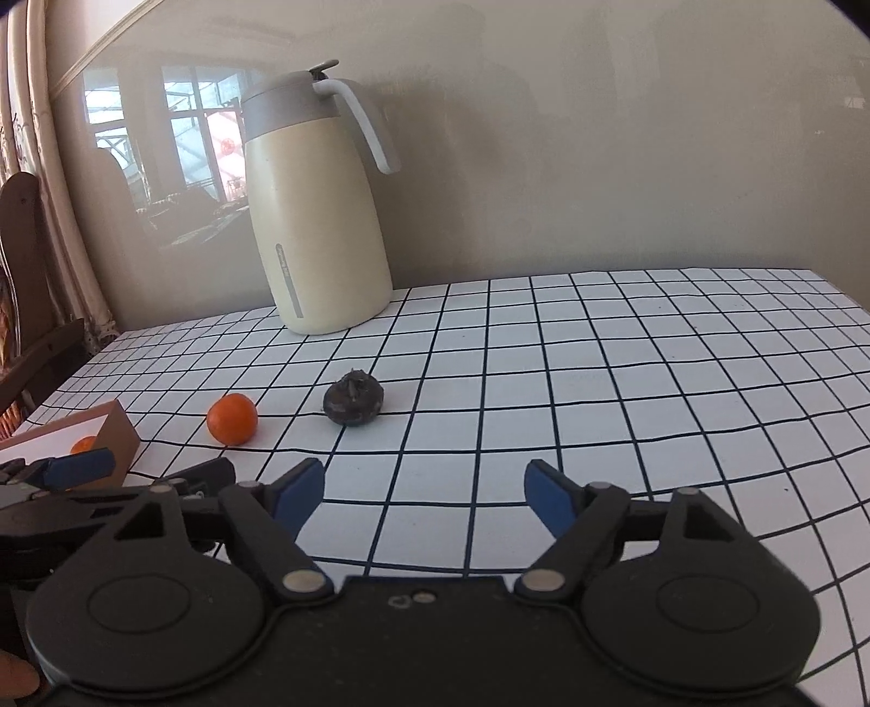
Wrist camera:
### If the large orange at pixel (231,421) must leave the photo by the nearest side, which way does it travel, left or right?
Left

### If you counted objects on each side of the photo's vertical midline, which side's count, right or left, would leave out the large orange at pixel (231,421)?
Right

